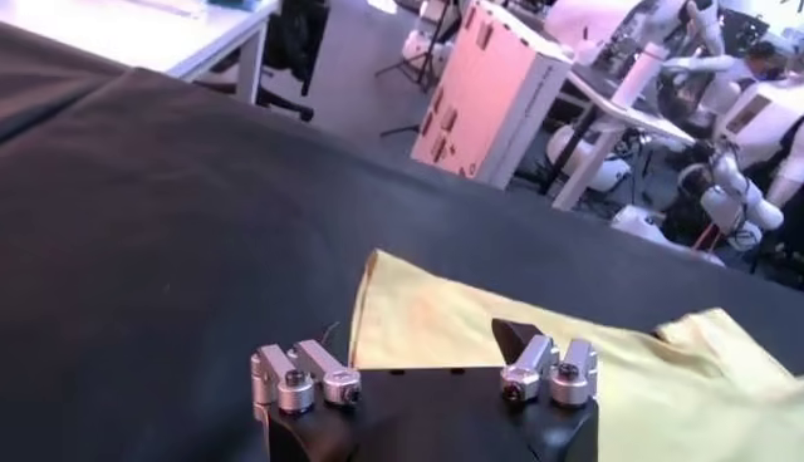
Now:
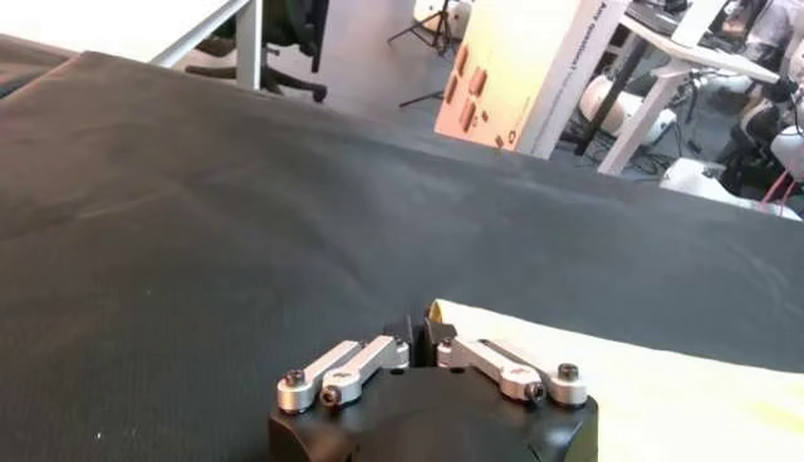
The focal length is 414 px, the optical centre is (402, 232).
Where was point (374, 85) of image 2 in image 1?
[359, 113]
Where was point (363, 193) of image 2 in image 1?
[333, 185]
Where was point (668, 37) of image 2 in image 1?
[609, 98]
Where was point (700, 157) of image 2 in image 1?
[647, 206]
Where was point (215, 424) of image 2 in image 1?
[229, 296]
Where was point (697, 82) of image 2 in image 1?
[643, 139]
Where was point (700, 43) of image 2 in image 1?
[634, 106]
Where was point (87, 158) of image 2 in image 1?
[145, 141]
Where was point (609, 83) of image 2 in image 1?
[572, 133]
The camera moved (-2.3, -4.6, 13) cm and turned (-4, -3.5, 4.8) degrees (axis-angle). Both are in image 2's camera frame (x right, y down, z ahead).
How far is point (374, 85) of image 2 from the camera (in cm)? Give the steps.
Match in image 1: (359, 113)
Lens distortion: small
Corrected for the turn = (359, 113) rotated by (4, 3.5, -4.8) degrees = (373, 85)
Parallax in x = 373 − 374 = -1 px, too small to triangulate
Depth ≈ 236.3 cm
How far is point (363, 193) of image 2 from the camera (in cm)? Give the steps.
Match in image 1: (333, 185)
Lens distortion: small
Corrected for the turn = (333, 185) rotated by (4, 3.5, -4.8) degrees = (353, 161)
Parallax in y = 161 − 193 = -32 px
Pixels from centre = 161 − 232 = -71 px
Depth = (focal length × move down − pixels from centre × move ahead) / parallax = (414 × (-4.6) − (-71) × 13) / (-32) = (-1904.4 − (-923)) / (-32) = -981.4 / (-32) = 30.7 cm
